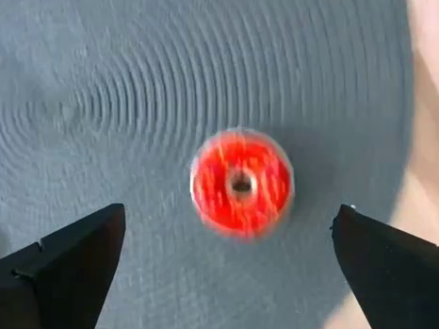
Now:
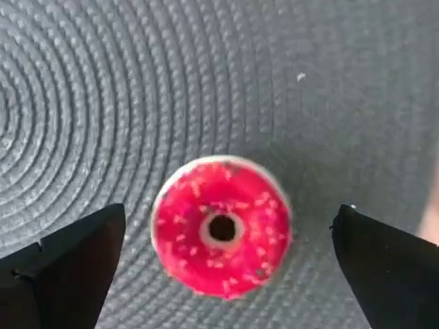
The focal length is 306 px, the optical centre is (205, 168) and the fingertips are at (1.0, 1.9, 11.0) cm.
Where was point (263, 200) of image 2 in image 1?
[271, 161]
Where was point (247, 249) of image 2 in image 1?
[259, 195]
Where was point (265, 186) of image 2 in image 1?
[272, 150]
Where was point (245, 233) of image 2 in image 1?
[257, 184]
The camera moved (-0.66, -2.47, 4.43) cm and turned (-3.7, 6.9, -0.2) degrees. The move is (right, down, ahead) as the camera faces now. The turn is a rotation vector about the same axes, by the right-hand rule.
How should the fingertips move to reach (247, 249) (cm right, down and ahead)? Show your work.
In image 1: (259, 195)
Lens distortion: small
Without the rotation = (259, 195) rotated by (3.7, -6.9, 0.2) degrees = (221, 175)
Disparity in y = 175 - 249 = -74 px
Pixels from centre = 175 - 168 = 7 px
Depth = (focal length * move down - pixels from centre * move ahead) / disparity = (306 * (-2.47) - 7 * 4.43) / (-74) = (-755.82 - 31.01) / (-74) = -786.83 / (-74) = 10.6 cm
Right of the camera = (x - centre x) * depth / focal length = (247 - 205) * 10.6 / 306 = 1.5 cm
Down from the camera = (y - centre y) * depth / focal length = (249 - 168) * 10.6 / 306 = 2.8 cm
Offset = (right, down, depth) - fingertips = (1.5, 2.8, 10.6) - (1.0, 1.9, 11.0) = (0.5, 0.9, -0.4) cm
Is that point where the fingertips would close? yes
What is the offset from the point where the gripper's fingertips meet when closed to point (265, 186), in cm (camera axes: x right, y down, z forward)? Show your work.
In image 1: (272, 150)
Lens distortion: small
Without the rotation = (272, 150) rotated by (3.7, -6.9, 0.2) degrees = (235, 131)
Disparity in y = 131 - 186 = -55 px
Pixels from centre = 131 - 168 = -37 px
Depth = (focal length * move down - pixels from centre * move ahead) / disparity = (306 * (-2.47) - (-37) * 4.43) / (-55) = (-755.82 - (-163.91)) / (-55) = -591.91 / (-55) = 10.8 cm
Right of the camera = (x - centre x) * depth / focal length = (265 - 205) * 10.8 / 306 = 2.1 cm
Down from the camera = (y - centre y) * depth / focal length = (186 - 168) * 10.8 / 306 = 0.6 cm
Offset = (right, down, depth) - fingertips = (2.1, 0.6, 10.8) - (1.0, 1.9, 11.0) = (1.1, -1.3, -0.2) cm
Is that point where the fingertips would close? maybe
